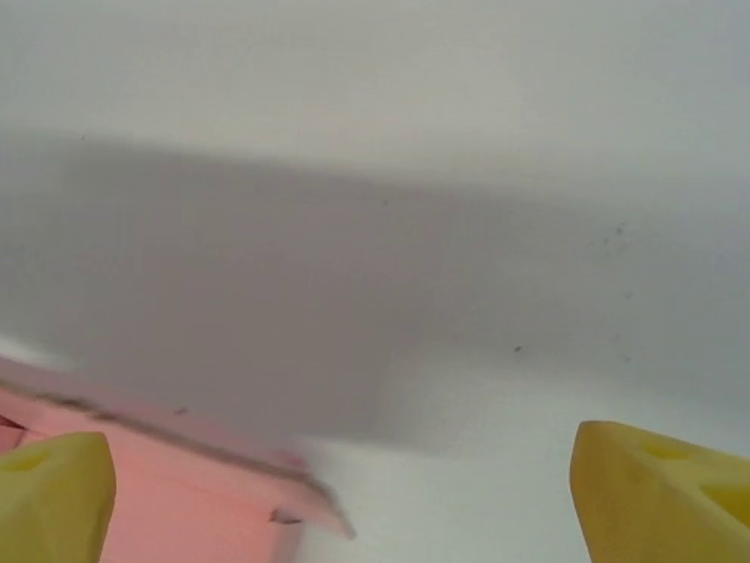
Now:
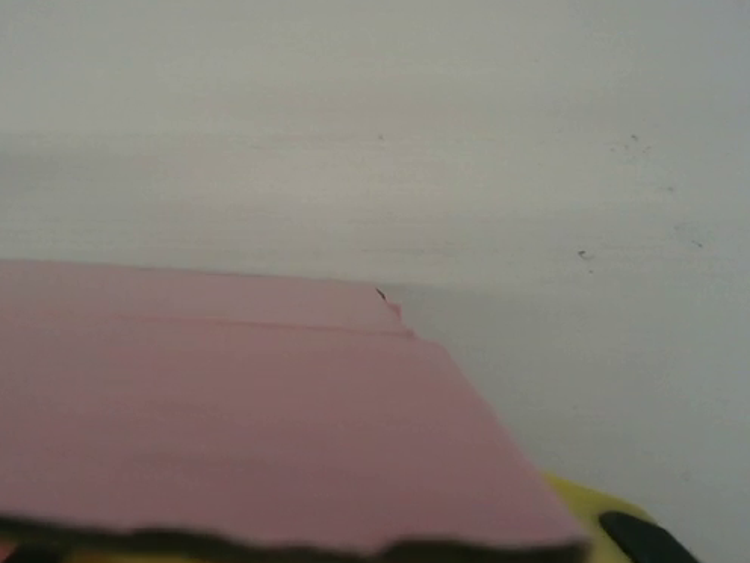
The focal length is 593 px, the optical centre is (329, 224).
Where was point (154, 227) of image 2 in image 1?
[198, 273]
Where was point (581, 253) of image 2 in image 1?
[514, 353]
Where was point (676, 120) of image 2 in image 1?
[668, 220]
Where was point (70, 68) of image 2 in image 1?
[156, 101]
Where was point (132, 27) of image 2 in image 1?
[207, 56]
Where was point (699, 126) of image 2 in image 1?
[688, 230]
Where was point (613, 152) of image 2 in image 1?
[587, 250]
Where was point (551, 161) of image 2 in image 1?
[525, 252]
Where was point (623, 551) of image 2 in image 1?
on the gripper
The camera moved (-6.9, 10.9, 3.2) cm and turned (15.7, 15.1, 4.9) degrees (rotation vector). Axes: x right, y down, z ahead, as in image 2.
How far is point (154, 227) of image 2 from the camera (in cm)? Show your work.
Same point in image 1: (198, 273)
Lens distortion: small
Without the rotation = (198, 273) rotated by (-15.7, -15.1, -4.9) degrees = (16, 481)
Parallax in y = 481 - 227 = 254 px
Pixels from centre = 481 - 224 = 257 px
Depth = (focal length · move down - pixels from centre · move ahead) / parallax = (593 · 10.9 - 257 · 3.2) / 254 = (6463.7 - 822.4) / 254 = 5641.3 / 254 = 22.2 cm
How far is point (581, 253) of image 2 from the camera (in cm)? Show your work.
Same point in image 1: (514, 353)
Lens distortion: small
Without the rotation = (514, 353) rotated by (-15.7, -15.1, -4.9) degrees = (379, 517)
Parallax in y = 517 - 253 = 264 px
Pixels from centre = 517 - 224 = 293 px
Depth = (focal length · move down - pixels from centre · move ahead) / parallax = (593 · 10.9 - 293 · 3.2) / 264 = (6463.7 - 937.6) / 264 = 5526.1 / 264 = 20.9 cm
